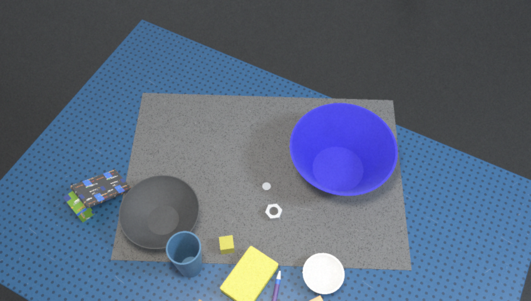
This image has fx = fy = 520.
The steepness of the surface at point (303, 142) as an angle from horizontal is 62°.
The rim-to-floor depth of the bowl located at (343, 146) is 9.6 cm.
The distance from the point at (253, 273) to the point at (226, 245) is 8.0 cm.
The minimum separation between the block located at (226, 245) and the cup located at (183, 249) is 4.2 cm.
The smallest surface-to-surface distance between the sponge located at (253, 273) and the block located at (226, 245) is 2.4 cm.
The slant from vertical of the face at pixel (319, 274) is 90°.
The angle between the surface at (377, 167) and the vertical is 28°.
